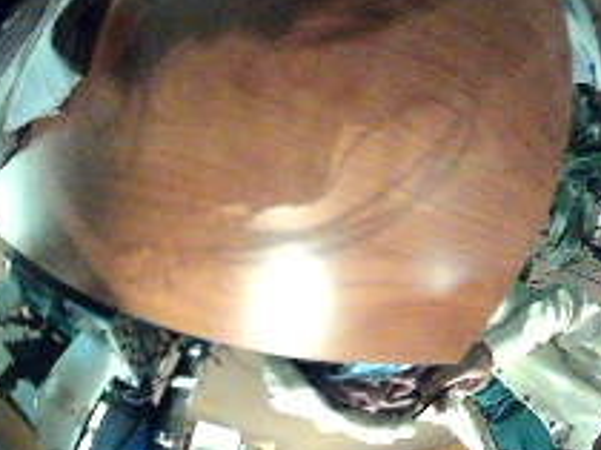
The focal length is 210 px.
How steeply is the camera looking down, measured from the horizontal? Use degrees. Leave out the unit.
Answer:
71
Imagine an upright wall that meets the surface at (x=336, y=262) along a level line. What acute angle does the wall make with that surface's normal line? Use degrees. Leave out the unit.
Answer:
0
